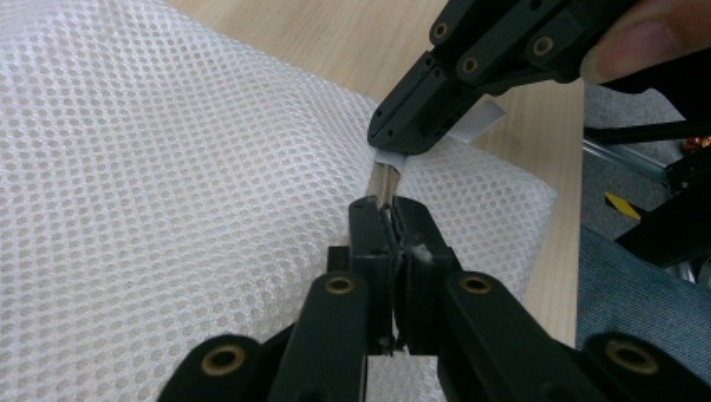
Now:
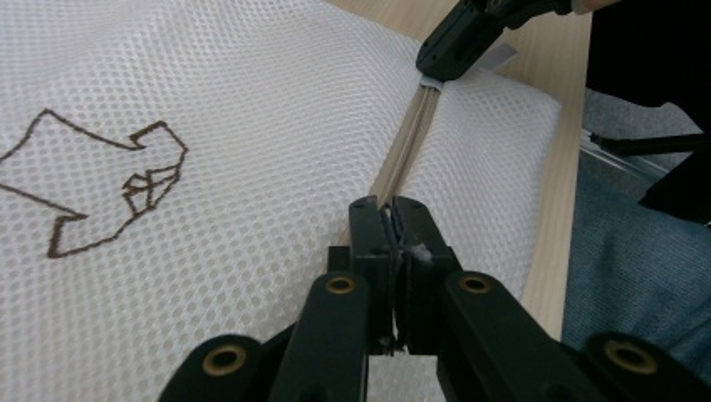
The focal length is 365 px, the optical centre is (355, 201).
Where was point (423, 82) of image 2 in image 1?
[379, 160]
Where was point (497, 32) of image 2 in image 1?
[471, 102]
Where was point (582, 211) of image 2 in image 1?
[577, 285]
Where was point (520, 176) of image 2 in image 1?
hidden
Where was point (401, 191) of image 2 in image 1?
hidden
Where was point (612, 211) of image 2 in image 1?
[612, 284]
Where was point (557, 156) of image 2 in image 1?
[550, 246]
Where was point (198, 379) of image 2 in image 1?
on the gripper
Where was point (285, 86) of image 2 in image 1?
[189, 185]
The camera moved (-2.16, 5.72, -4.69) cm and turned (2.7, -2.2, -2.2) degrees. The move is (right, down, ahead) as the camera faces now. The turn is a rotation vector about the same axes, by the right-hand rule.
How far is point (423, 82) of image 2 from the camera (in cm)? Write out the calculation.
In image 1: (379, 160)
Lens distortion: small
Corrected for the turn = (379, 160) rotated by (-2.7, 2.2, 2.2) degrees = (394, 178)
Parallax in y = 178 − 82 = 96 px
Pixels from centre = 178 − 201 = -23 px
Depth = (focal length × move down − pixels from centre × move ahead) ÷ parallax = (365 × 5.72 − (-23) × (-4.69)) ÷ 96 = (2087.8 − 107.87) ÷ 96 = 1979.93 ÷ 96 = 20.6 cm
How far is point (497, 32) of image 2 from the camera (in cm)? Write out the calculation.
In image 1: (471, 102)
Lens distortion: small
Corrected for the turn = (471, 102) rotated by (-2.7, 2.2, 2.2) degrees = (489, 124)
Parallax in y = 124 − 32 = 92 px
Pixels from centre = 124 − 201 = -77 px
Depth = (focal length × move down − pixels from centre × move ahead) ÷ parallax = (365 × 5.72 − (-77) × (-4.69)) ÷ 92 = (2087.8 − 361.13) ÷ 92 = 1726.67 ÷ 92 = 18.8 cm
